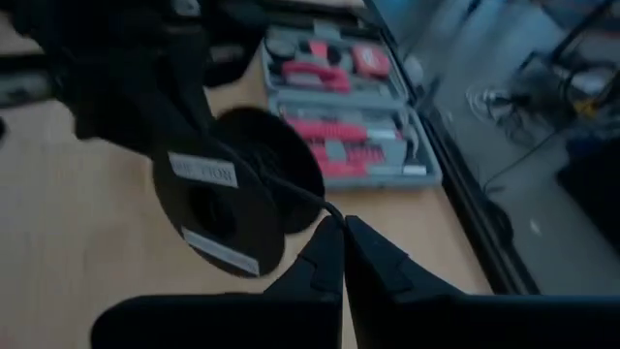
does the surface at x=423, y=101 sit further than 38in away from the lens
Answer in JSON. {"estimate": false}
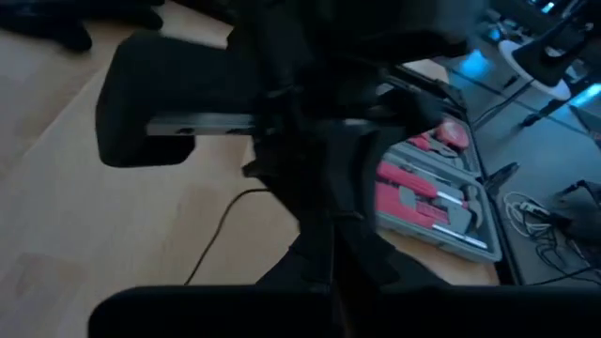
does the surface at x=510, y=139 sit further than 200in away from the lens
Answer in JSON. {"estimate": false}
